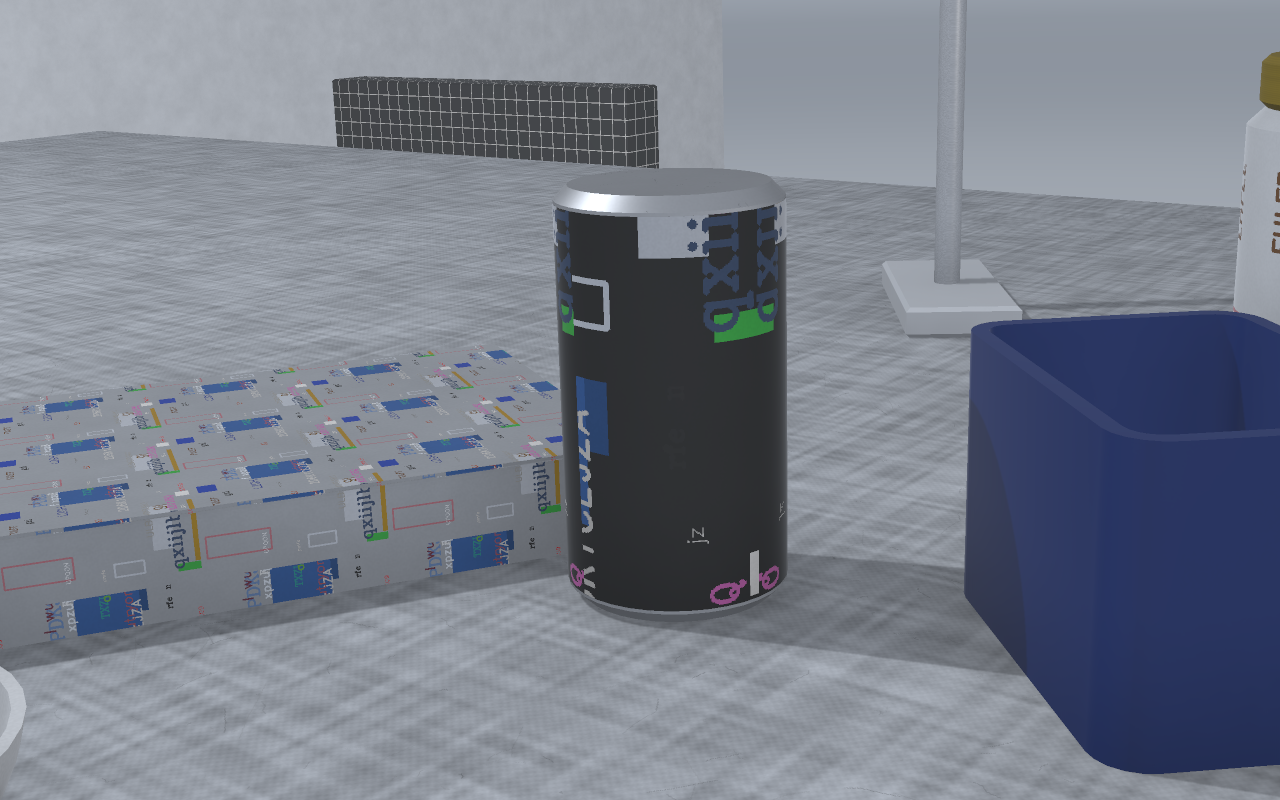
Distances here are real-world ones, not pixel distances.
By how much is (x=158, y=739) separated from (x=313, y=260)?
0.67 metres

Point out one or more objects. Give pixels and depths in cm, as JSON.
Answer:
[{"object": "can", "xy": [673, 389], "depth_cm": 43.2}]

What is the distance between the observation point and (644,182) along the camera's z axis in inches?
17.67

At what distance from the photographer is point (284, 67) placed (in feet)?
13.73

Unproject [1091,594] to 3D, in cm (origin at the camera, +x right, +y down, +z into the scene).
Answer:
(10.4, 4.5, 36.5)

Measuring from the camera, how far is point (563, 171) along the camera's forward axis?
1.44 metres

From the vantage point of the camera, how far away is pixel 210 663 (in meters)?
0.44

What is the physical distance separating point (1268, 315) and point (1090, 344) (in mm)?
54

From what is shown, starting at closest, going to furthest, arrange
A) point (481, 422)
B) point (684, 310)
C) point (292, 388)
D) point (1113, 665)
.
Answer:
point (1113, 665) → point (684, 310) → point (481, 422) → point (292, 388)

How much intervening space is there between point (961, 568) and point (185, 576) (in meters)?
0.23

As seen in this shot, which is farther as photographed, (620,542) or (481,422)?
(481,422)

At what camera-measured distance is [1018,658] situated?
0.42m

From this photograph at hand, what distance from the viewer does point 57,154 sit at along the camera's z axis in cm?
170.2

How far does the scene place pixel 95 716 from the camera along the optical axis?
40.8 cm

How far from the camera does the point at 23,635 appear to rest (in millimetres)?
451

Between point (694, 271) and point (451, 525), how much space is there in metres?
0.12

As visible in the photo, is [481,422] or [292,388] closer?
[481,422]

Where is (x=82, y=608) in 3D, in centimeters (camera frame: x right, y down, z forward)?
(-16.0, 6.0, 45.6)
